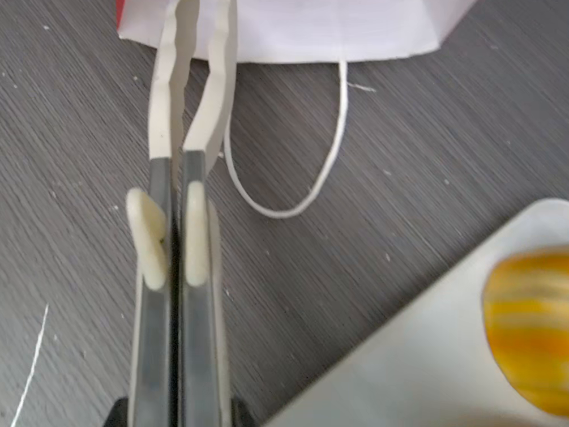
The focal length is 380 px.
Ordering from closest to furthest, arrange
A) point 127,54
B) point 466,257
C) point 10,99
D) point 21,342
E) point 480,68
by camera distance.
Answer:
point 21,342 → point 10,99 → point 127,54 → point 466,257 → point 480,68

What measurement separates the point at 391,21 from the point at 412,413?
0.244m

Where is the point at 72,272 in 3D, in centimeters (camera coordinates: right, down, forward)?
(-11.7, 3.1, 19.0)

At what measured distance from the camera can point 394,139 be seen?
0.290m

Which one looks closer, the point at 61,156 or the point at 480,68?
the point at 61,156

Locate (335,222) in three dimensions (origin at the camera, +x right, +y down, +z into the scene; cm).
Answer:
(2.8, 0.5, 25.6)

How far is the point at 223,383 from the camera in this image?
0.075 meters

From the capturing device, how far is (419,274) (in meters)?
0.268

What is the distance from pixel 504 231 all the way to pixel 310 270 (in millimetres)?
130

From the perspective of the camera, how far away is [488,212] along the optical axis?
30.0cm

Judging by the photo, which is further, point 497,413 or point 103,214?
point 497,413

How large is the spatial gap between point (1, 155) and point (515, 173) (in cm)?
34.2

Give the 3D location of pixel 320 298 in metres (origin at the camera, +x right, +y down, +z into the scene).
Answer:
(0.018, 0.047, 0.240)

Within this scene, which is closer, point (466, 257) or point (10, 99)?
point (10, 99)

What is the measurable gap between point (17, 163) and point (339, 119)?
209 mm

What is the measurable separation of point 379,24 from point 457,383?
22.6cm

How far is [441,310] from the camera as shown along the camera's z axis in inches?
10.36

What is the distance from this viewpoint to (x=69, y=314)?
0.606 ft

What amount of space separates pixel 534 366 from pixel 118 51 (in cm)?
29.3

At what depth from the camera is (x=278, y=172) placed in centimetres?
25.2

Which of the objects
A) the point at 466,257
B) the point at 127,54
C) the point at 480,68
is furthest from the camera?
the point at 480,68

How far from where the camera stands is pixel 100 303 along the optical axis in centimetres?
19.2

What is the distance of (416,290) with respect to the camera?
265 millimetres
